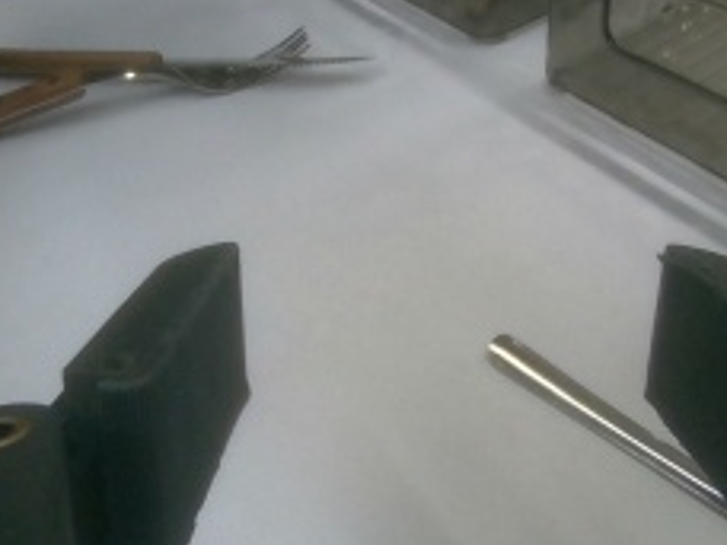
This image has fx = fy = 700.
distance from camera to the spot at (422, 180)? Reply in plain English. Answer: The spot at (422, 180) is at a depth of 26.0 centimetres.
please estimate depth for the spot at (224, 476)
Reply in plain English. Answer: The distance between the camera and the spot at (224, 476) comes out to 18.8 centimetres.
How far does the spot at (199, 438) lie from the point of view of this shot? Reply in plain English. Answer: The distance from the camera to the spot at (199, 438) is 8.3 centimetres.
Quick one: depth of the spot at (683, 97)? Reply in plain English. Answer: The spot at (683, 97) appears at a camera distance of 23.0 centimetres.
